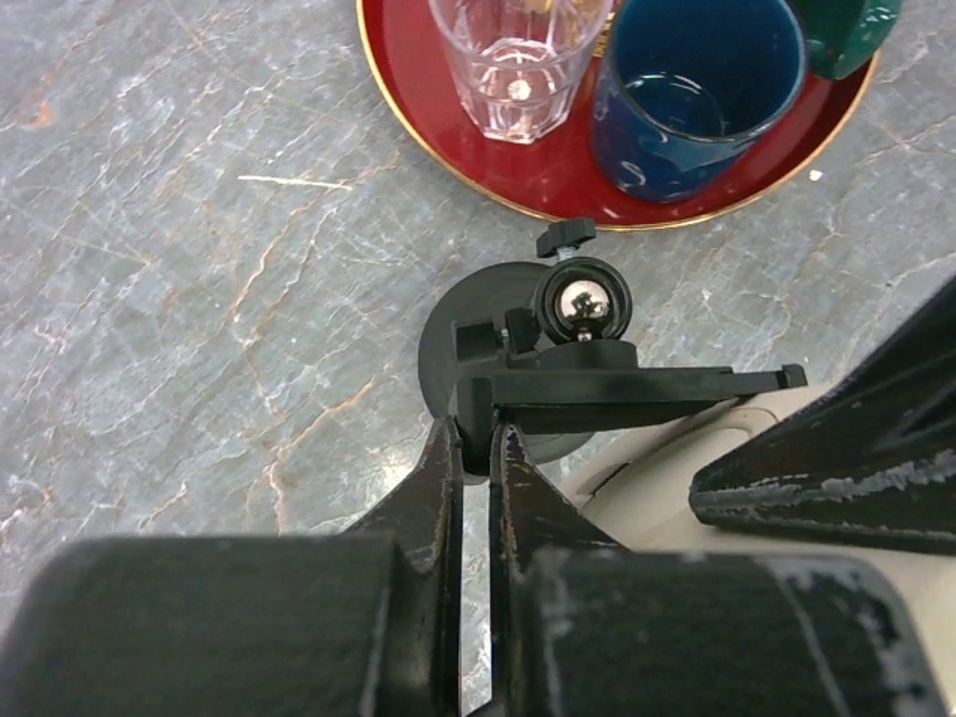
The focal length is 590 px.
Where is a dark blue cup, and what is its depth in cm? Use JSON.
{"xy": [698, 75], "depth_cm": 32.6}
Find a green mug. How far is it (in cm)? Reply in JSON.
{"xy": [844, 30], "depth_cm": 26.5}
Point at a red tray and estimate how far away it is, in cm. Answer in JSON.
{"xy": [548, 178], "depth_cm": 34.2}
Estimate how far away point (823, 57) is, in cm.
27.8
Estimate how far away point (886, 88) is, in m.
0.347
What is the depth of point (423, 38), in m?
0.355
